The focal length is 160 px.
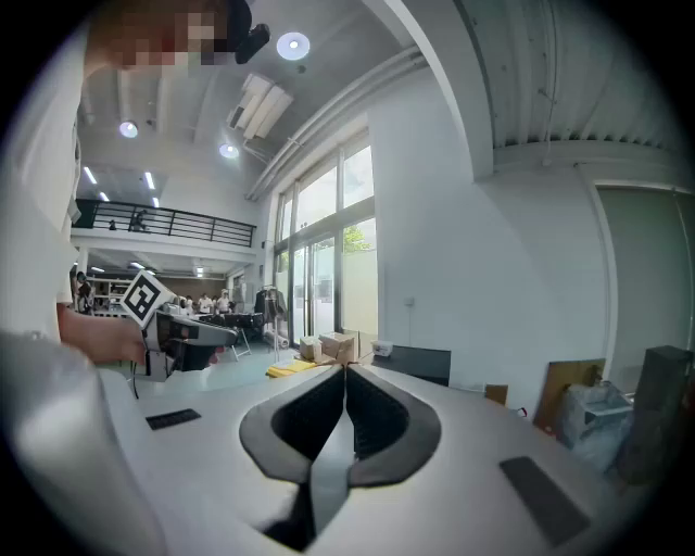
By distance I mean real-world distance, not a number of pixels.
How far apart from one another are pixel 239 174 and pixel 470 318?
6.94 m

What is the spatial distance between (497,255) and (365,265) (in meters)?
1.67

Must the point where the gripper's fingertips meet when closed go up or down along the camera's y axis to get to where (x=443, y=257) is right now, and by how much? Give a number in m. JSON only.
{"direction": "up", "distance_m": 0.287}

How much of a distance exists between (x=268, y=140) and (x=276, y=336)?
4984 mm

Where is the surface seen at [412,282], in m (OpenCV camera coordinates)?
(0.673, 0.007, 1.636)

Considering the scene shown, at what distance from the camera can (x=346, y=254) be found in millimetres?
2677

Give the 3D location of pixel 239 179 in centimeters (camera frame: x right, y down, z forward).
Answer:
(-365.5, -347.4, 440.4)

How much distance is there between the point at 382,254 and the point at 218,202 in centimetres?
533.8

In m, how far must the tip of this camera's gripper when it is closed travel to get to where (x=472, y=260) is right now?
1.62

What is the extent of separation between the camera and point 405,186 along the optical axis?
169.8cm

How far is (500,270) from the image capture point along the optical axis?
1.09 m

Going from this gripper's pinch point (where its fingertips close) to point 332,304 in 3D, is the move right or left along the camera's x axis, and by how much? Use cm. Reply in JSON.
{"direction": "left", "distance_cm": 25.2}

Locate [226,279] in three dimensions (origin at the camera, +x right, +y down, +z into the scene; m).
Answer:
(-5.065, -0.112, 5.933)

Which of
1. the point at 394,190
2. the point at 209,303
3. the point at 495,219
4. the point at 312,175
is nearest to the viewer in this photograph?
the point at 495,219

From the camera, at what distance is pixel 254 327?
2.69 m

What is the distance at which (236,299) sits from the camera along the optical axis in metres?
4.72

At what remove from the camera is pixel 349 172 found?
9.106 ft

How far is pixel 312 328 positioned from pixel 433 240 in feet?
8.84

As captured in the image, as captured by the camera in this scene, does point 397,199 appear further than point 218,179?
No

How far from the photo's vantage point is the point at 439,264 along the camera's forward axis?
1.45 metres

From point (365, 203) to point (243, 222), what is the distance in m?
4.35

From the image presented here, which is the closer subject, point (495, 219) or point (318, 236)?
point (495, 219)

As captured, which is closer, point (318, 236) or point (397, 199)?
point (397, 199)

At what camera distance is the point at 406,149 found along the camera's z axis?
167.3 cm

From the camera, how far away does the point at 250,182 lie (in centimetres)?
444.8

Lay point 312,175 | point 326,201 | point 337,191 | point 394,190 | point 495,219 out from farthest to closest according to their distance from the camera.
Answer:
point 312,175 > point 326,201 > point 337,191 > point 394,190 > point 495,219

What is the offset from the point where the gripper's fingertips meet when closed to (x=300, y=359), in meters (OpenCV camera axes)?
(-0.604, 0.952, 1.848)
